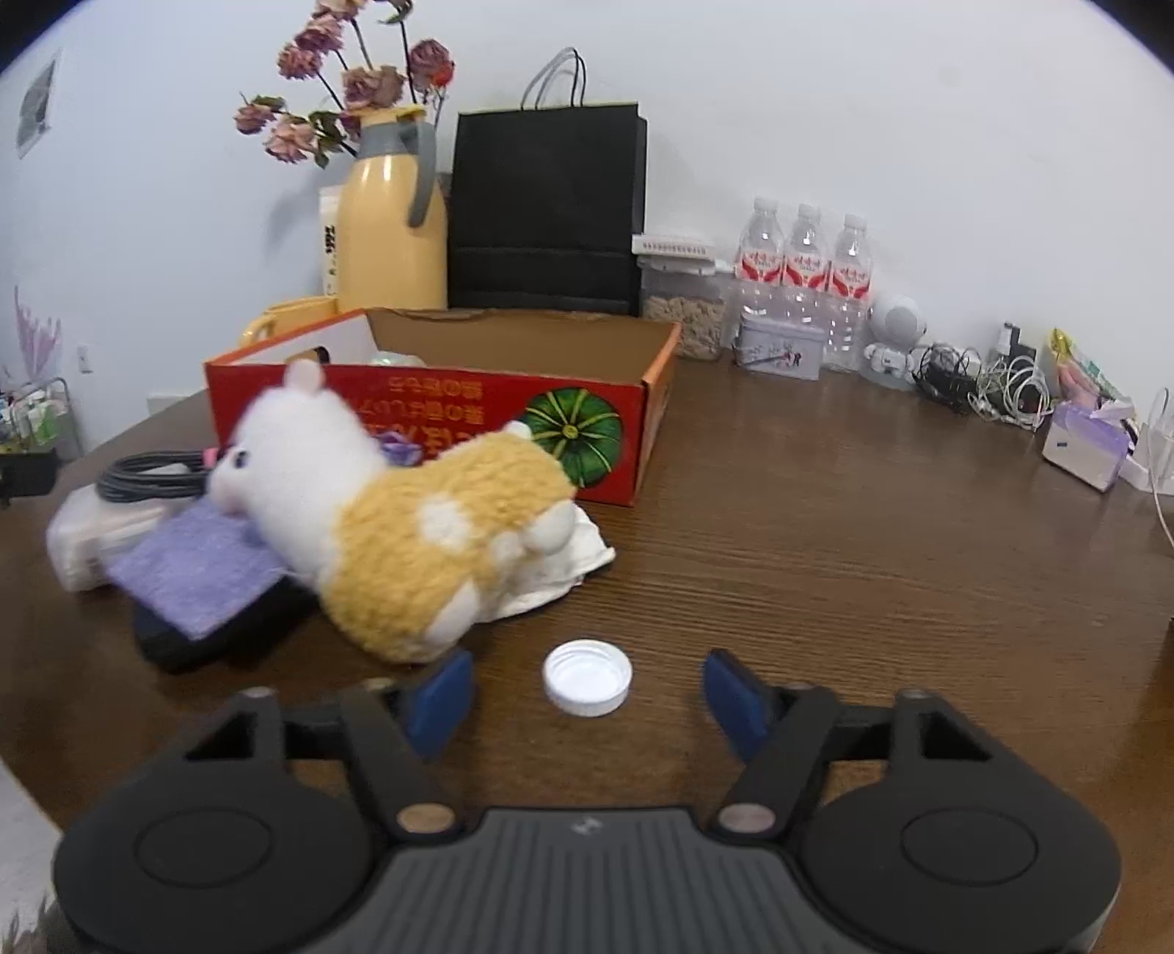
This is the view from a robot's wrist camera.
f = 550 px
Set the gripper width for the white bottle cap: how wide is it? Use cm. Answer: That'd be about 3.1 centimeters.
Is the red cardboard box or is the purple cloth the farther one from the camera? Answer: The red cardboard box is the more distant one.
Find the distance between the plush alpaca and the camera. Use cm. Answer: I'd estimate 16.5 centimeters.
What distance separates the plush alpaca at (397,507) from the purple cloth at (195,558)? Use cm. Answer: Roughly 10.4 centimeters.
